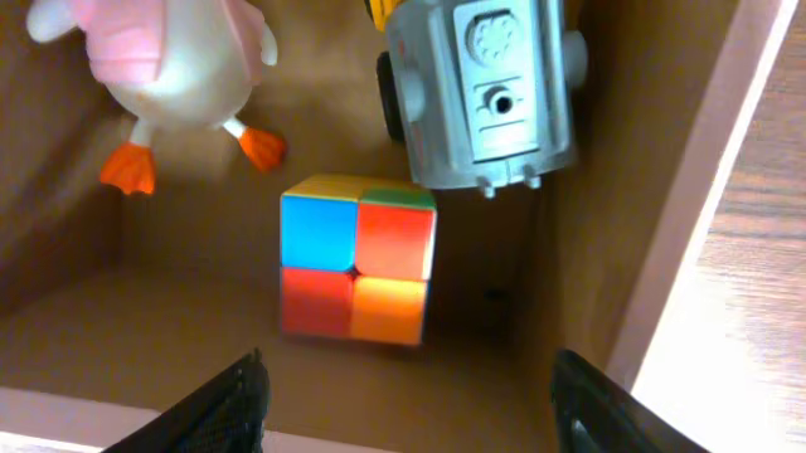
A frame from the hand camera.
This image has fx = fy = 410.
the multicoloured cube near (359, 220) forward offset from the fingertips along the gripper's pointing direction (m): 0.05
